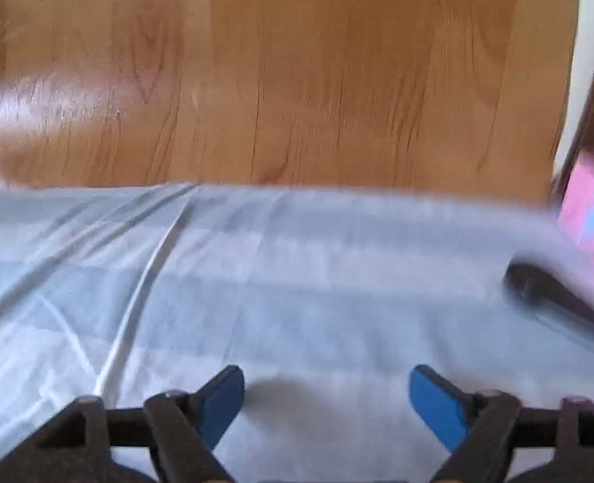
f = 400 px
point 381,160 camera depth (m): 0.410
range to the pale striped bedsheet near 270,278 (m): 0.236
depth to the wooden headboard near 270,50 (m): 0.369
